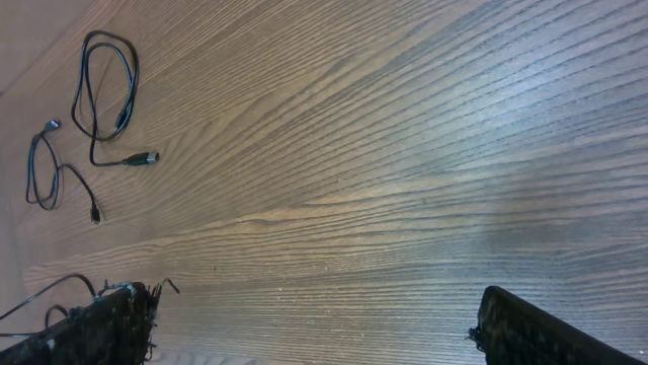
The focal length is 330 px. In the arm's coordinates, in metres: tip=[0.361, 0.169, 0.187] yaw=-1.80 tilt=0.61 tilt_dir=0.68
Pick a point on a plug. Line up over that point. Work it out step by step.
Plug: pixel (147, 157)
Spot straight below the gripper: (438, 209)
Error right in the image ≈ -0.373 m
Error up in the image ≈ 0.040 m
Image right, in the arm's axes = (cos(yaw), sin(yaw)) = (cos(-1.80), sin(-1.80)) = (-0.227, -0.974)
Image up, in the arm's axes = (-sin(yaw), cos(yaw)) = (0.974, -0.227)
Move = error right × image right + error up × image up = -0.373 × (-0.227, -0.974) + 0.040 × (0.974, -0.227) = (0.124, 0.354) m
New position = tip + move = (0.361, 0.169) + (0.124, 0.354) = (0.485, 0.523) m
Distance to move = √(0.124² + 0.354²) = 0.375 m
Already lined up (within 0.02 m)? 0.375 ≥ 0.02, so no
